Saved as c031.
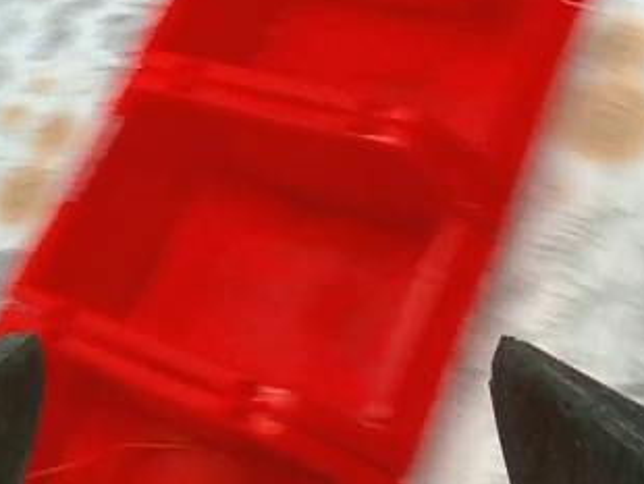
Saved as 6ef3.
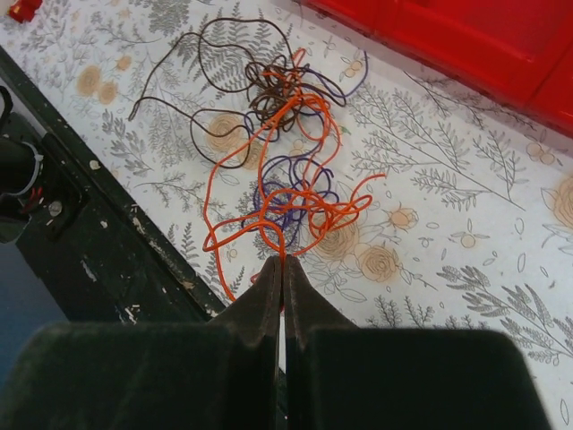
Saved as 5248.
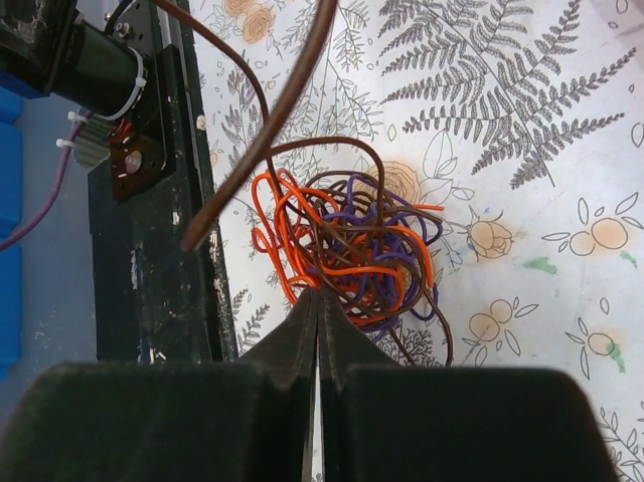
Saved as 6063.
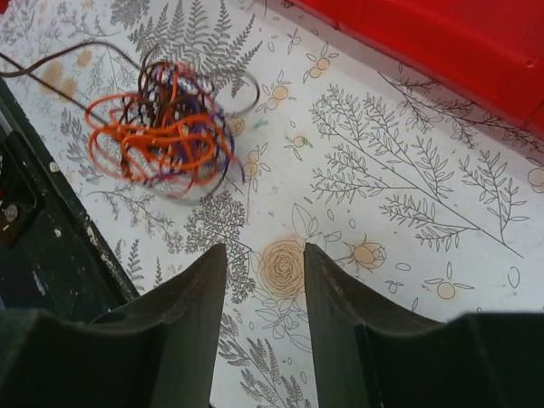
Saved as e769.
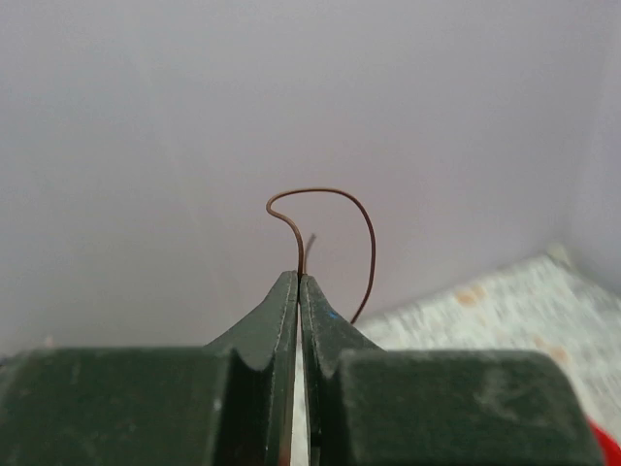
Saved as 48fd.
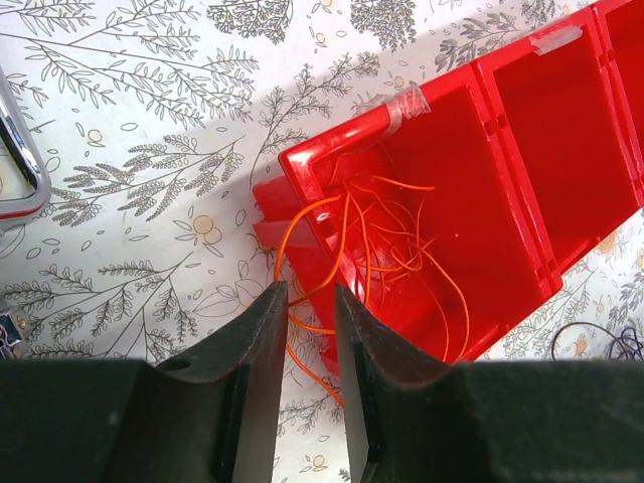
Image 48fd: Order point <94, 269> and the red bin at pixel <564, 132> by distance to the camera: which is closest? Closer: point <94, 269>
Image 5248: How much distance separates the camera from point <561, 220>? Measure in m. About 0.163 m.
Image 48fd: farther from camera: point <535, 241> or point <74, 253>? I think point <535, 241>.
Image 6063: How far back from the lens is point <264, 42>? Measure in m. Roughly 0.279 m from the viewpoint.
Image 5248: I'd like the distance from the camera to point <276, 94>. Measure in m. About 0.261 m from the camera.
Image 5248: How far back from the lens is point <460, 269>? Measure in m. The depth is 0.180 m.
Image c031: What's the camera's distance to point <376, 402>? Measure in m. About 0.314 m from the camera.
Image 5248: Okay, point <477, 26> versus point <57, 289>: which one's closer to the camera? Closer: point <477, 26>
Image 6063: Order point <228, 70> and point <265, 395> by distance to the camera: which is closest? Point <265, 395>, I think.
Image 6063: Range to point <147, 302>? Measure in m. Estimated at 0.084 m.
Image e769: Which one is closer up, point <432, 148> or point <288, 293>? Point <288, 293> is closer.
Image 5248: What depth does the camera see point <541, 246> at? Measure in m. About 0.165 m.
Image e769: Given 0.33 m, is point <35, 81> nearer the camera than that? No
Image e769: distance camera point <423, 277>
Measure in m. It's roughly 0.825 m from the lens.
